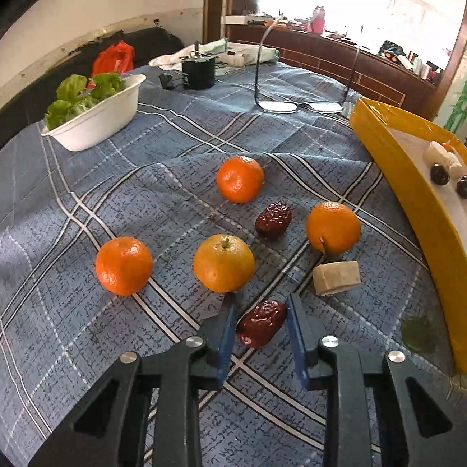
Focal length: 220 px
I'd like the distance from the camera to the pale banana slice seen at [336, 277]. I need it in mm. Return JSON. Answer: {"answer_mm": 118}
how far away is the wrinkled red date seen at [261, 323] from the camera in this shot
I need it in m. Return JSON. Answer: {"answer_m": 0.108}
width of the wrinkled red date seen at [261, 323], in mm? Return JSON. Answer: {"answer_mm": 18}
